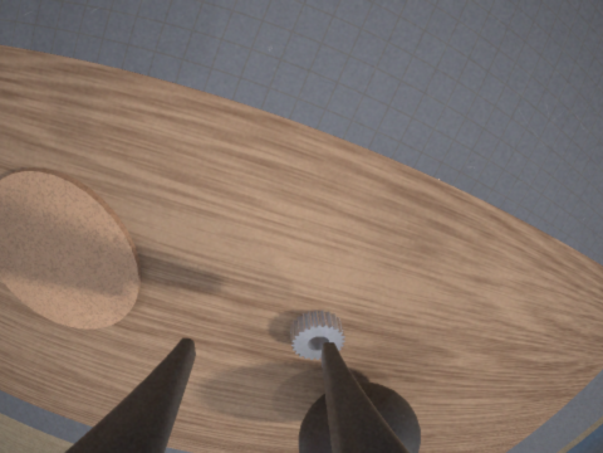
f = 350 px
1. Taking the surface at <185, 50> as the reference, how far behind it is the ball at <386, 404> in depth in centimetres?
about 5.9 cm
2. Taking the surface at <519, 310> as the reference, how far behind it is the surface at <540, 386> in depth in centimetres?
about 6.7 cm
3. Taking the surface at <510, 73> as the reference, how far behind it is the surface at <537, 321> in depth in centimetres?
about 8.0 cm
